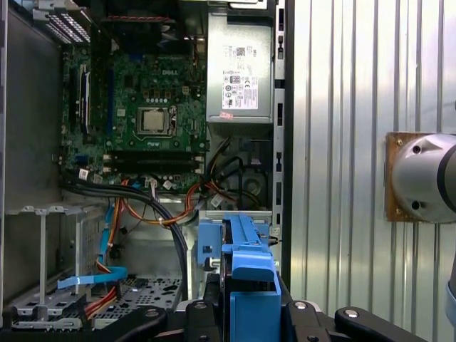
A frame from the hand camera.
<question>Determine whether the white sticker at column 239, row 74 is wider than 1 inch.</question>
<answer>yes</answer>
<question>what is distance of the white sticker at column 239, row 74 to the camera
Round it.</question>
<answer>about 13 inches</answer>
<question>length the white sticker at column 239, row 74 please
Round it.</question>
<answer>about 3 inches</answer>
